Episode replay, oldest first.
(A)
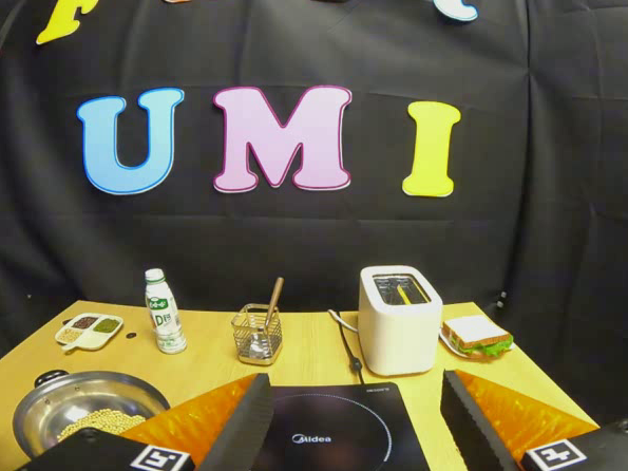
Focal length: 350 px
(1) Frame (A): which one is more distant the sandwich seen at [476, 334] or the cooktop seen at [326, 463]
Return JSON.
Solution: {"estimate": "sandwich"}
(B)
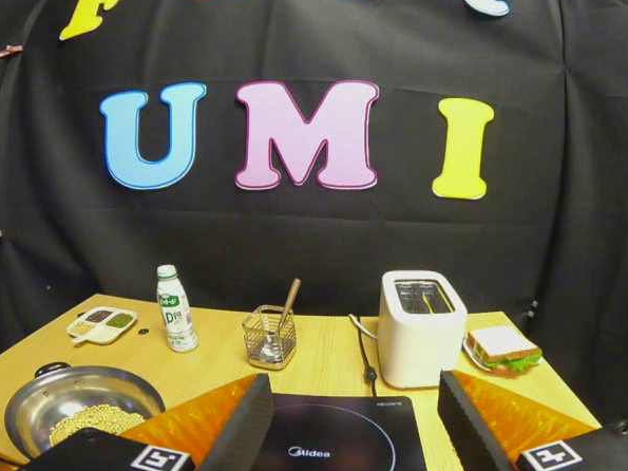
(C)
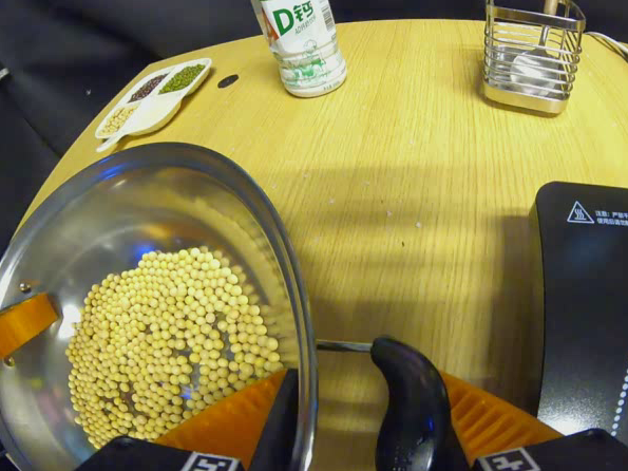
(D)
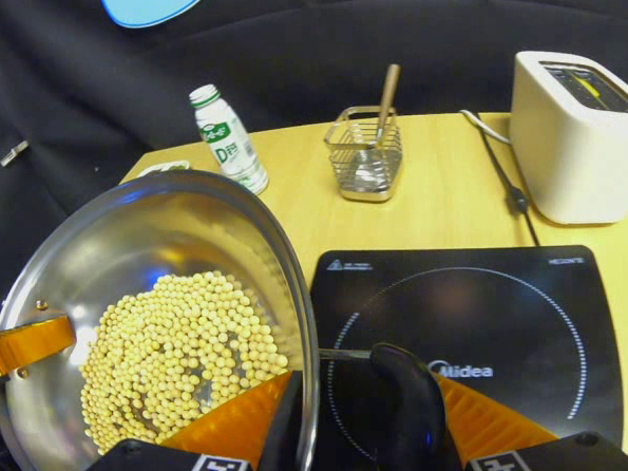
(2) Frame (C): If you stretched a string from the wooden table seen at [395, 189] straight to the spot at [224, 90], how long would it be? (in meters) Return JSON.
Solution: {"estimate_m": 0.277}
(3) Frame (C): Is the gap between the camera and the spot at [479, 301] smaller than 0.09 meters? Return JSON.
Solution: {"estimate": false}
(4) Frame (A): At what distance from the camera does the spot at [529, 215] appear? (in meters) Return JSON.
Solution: {"estimate_m": 0.975}
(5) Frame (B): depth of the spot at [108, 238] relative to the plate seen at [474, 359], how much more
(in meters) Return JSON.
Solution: {"estimate_m": 0.327}
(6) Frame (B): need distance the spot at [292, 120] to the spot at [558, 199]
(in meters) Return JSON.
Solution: {"estimate_m": 0.866}
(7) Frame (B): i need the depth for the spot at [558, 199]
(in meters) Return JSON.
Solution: {"estimate_m": 0.878}
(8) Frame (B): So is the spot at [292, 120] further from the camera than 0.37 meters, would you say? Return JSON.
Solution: {"estimate": true}
